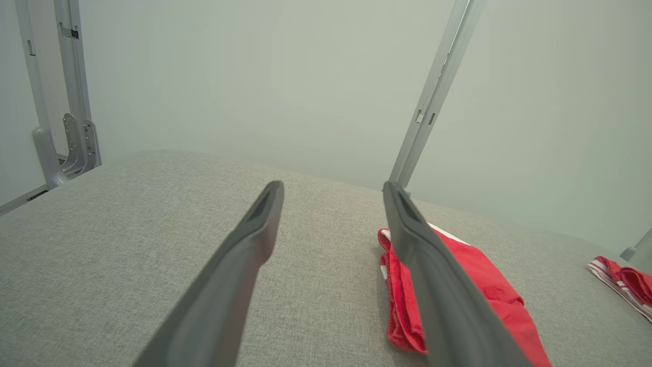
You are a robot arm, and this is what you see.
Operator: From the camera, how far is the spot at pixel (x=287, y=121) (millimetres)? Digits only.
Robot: 691
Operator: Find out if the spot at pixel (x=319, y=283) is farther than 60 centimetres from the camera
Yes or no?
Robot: no
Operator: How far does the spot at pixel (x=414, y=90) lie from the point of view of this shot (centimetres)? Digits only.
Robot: 67.5
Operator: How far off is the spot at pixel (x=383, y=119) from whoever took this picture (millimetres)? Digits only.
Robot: 700
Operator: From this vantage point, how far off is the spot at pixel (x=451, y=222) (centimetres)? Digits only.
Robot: 43.0
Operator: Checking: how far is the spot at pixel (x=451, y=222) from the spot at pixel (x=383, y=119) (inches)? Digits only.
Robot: 14.4
